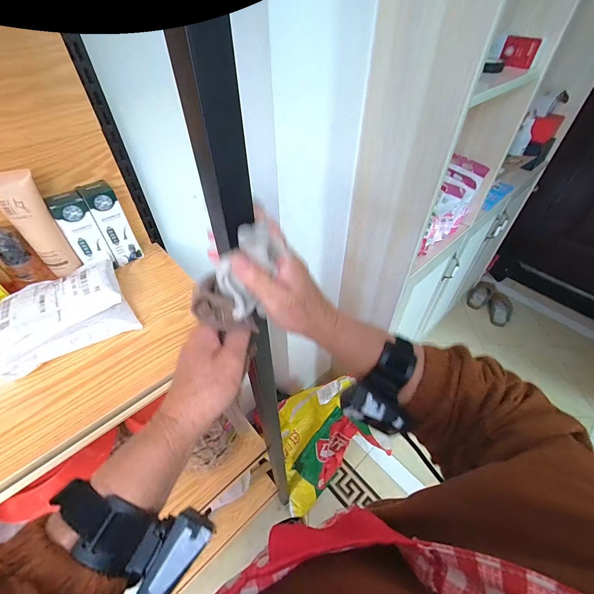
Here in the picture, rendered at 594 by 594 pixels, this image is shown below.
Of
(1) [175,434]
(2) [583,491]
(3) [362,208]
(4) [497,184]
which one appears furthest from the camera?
(4) [497,184]

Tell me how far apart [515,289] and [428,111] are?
5.785 ft

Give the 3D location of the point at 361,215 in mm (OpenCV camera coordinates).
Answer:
(176, -222, 835)

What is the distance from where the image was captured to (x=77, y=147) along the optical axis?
0.421 metres

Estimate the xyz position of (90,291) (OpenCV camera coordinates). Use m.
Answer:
(-0.274, -0.008, 0.406)

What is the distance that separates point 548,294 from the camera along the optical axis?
1.913 m

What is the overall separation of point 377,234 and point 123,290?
0.626 metres

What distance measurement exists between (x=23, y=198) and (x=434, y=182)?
0.694 meters

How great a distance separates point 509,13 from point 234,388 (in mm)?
972

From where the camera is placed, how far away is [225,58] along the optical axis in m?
0.191

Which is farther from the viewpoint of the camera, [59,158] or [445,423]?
[59,158]

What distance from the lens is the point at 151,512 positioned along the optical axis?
0.229 metres

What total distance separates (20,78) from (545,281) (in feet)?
7.896

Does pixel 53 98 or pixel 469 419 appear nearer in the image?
pixel 469 419

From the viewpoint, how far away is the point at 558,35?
64.7 centimetres

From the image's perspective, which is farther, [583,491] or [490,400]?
[490,400]

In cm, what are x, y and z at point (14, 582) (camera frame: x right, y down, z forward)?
(-15.5, 15.7, 16.8)

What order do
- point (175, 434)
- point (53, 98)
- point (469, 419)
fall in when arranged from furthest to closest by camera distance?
point (53, 98) > point (469, 419) > point (175, 434)

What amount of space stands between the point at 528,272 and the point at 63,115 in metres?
2.248

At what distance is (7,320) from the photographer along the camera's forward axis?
0.379 metres

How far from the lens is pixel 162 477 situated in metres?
0.234

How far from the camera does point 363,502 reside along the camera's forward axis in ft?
3.888

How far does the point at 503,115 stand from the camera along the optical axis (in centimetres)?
78.9
